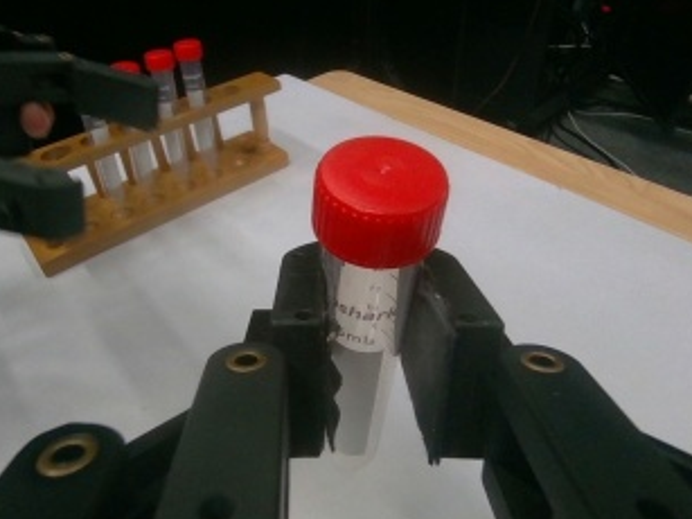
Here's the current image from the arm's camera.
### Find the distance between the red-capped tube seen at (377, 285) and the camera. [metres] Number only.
0.071

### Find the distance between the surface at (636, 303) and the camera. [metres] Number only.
0.339

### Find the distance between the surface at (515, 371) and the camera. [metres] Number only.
0.067

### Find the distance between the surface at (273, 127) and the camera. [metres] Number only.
0.547

